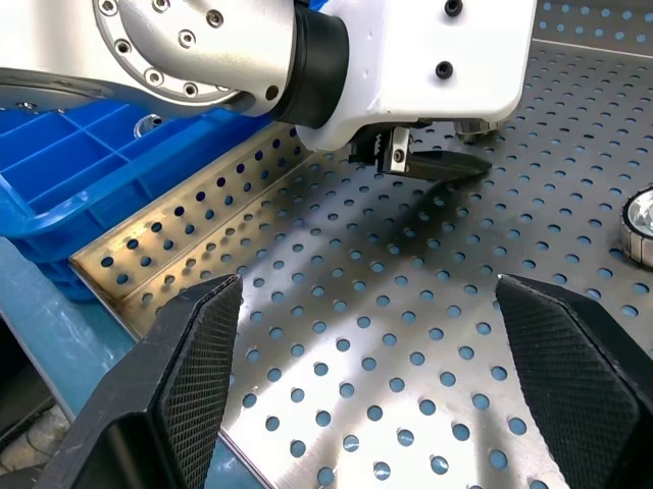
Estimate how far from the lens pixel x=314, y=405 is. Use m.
0.168
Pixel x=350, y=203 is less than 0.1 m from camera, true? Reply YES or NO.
NO
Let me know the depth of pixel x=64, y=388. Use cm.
19.2
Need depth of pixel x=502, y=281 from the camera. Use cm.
9.9
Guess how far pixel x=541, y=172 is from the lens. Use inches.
9.4
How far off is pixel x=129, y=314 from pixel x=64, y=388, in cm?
4.4
